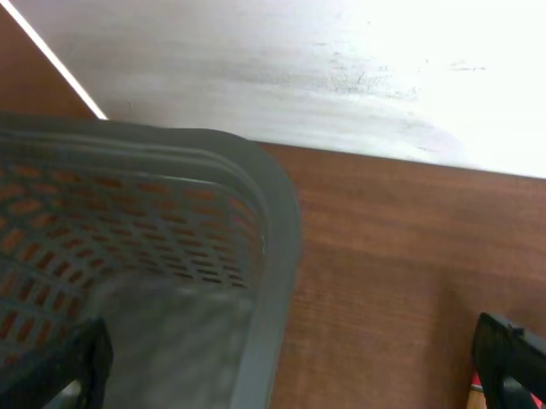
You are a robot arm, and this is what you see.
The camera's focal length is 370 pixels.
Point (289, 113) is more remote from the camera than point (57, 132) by 26.4 cm.
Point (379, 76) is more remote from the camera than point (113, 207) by 10.2 cm.
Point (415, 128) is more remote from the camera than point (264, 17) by 8.6 cm.
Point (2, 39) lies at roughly 47.0 cm from the camera.
